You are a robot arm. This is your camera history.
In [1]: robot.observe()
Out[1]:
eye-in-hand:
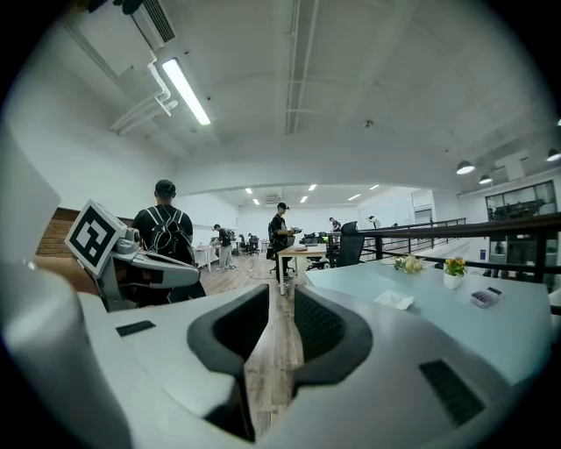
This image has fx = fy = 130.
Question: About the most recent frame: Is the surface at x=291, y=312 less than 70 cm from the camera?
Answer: no

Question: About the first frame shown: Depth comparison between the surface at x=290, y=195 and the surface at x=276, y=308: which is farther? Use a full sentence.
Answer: Out of the surface at x=290, y=195 and the surface at x=276, y=308, the one further from the camera is the surface at x=290, y=195.

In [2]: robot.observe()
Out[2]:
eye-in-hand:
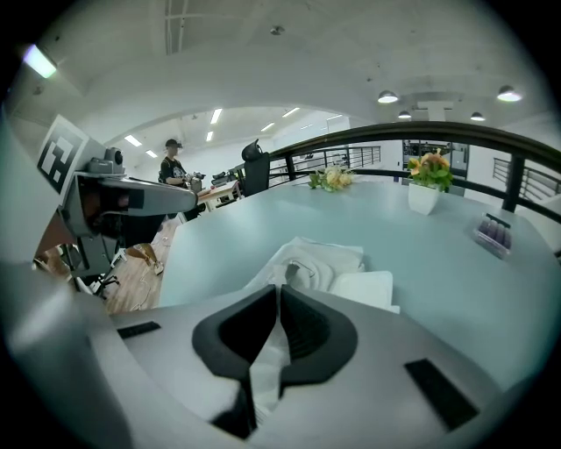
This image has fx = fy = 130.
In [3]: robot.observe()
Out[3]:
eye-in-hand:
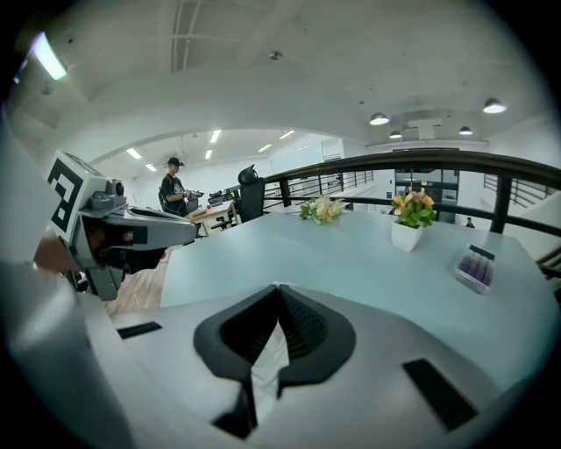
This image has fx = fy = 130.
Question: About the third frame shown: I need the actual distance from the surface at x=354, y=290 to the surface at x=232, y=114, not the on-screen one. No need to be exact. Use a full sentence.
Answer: From the surface at x=354, y=290 to the surface at x=232, y=114 it is 289 cm.

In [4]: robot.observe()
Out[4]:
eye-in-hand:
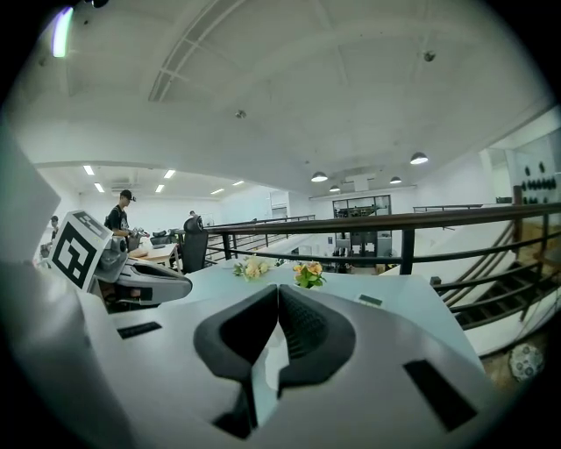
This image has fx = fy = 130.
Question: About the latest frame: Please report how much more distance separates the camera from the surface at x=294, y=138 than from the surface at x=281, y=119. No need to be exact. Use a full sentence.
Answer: The range offset of the surface at x=294, y=138 beyond the surface at x=281, y=119 is 70 cm.

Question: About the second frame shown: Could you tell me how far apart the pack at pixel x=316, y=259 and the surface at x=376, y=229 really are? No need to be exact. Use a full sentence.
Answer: A straight line from the pack at pixel x=316, y=259 to the surface at x=376, y=229 would be 17 cm long.

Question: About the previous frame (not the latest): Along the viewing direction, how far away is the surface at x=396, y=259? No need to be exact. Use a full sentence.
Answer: Looking through the camera, the surface at x=396, y=259 is about 24 cm away.

